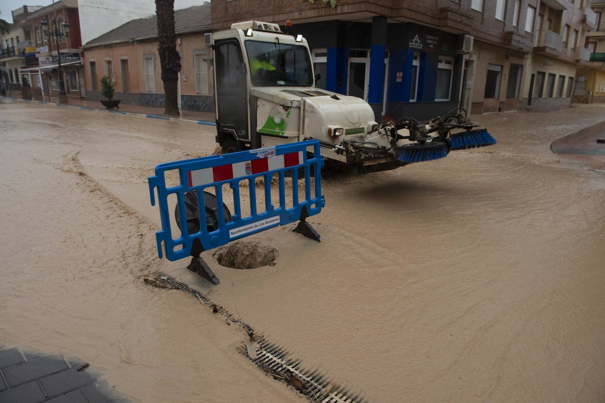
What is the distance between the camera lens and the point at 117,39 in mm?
28359

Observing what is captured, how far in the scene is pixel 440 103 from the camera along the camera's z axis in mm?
18000

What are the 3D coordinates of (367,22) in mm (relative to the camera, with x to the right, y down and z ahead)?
(2399, -6576, 15102)

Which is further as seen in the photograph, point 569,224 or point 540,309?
point 569,224

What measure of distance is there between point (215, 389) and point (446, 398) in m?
1.35

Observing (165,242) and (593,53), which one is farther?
(593,53)

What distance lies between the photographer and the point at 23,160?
8312 mm

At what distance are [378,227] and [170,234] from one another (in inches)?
99.6

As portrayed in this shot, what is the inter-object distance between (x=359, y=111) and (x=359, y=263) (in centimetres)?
324

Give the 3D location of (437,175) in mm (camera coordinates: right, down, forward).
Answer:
(2520, -484, 7660)

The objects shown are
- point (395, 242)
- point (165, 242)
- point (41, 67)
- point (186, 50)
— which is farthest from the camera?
point (41, 67)

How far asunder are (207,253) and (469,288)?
2563 mm

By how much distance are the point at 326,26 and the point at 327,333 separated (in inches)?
568

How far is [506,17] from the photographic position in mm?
21438

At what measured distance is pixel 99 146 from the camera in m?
10.3

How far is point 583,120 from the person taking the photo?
19750mm

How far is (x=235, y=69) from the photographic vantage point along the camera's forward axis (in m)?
7.12

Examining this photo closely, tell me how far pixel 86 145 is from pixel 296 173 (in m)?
8.04

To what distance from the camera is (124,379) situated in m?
2.53

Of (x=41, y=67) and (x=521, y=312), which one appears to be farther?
(x=41, y=67)

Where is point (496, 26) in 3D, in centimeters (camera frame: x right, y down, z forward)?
(973, -882, 2070)

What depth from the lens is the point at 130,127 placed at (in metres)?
14.7

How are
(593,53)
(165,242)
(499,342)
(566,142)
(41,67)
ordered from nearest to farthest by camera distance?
(499,342) → (165,242) → (566,142) → (41,67) → (593,53)
